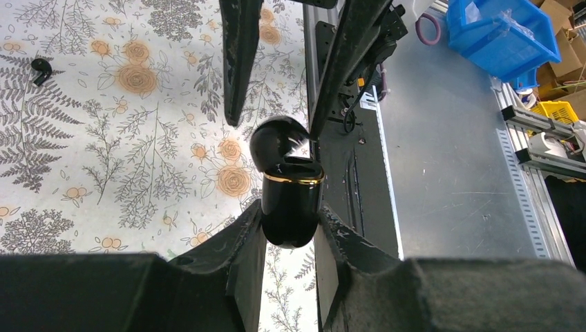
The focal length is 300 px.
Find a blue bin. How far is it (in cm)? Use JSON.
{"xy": [491, 41], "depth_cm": 65.5}
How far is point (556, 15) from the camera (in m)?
2.226
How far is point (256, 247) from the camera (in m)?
0.099
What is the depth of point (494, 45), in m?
0.664
